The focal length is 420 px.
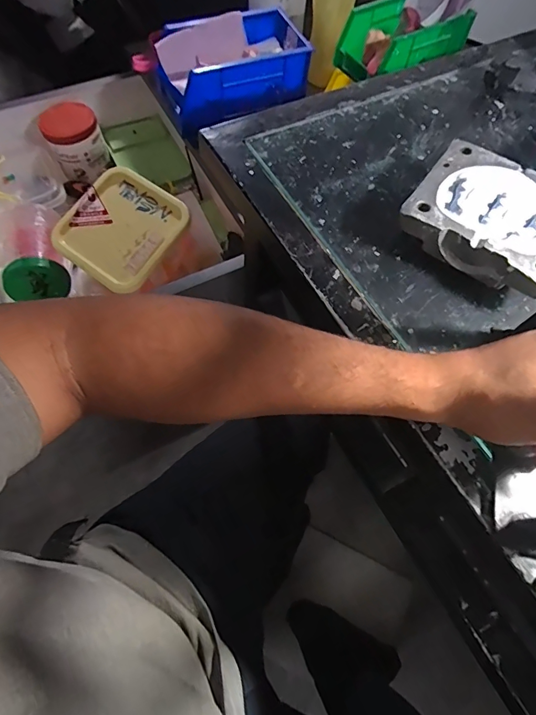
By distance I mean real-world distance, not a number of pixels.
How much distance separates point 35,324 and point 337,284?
0.223 m

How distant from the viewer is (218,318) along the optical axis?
0.855 ft

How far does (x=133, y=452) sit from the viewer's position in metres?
1.037

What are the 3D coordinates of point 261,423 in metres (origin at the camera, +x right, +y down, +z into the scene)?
(-0.008, 0.083, 0.535)

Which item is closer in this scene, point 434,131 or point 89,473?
point 434,131

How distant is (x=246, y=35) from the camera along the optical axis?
0.646 metres

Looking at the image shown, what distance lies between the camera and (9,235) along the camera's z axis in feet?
2.498

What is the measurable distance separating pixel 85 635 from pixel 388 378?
25.2 centimetres

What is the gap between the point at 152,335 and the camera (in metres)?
0.244

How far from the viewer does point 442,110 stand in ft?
1.500

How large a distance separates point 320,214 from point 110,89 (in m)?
0.627

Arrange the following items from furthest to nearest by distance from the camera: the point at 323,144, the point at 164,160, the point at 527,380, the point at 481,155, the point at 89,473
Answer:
the point at 89,473, the point at 164,160, the point at 323,144, the point at 481,155, the point at 527,380

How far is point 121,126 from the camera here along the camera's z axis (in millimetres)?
879

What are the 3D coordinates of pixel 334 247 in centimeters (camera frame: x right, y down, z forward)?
(5.8, -9.6, 36.7)

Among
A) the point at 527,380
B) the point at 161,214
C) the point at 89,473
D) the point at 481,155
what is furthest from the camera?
the point at 89,473

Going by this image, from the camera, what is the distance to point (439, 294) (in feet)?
1.144

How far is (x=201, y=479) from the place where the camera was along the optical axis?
1.745ft

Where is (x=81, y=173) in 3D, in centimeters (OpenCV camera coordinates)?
(-36.3, -35.7, 81.0)

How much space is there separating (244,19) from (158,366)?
2.129 feet

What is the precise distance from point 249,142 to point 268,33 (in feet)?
1.291

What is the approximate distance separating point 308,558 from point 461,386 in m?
0.777

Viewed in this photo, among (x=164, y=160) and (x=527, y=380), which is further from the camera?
(x=164, y=160)

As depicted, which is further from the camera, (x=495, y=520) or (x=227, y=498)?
(x=227, y=498)
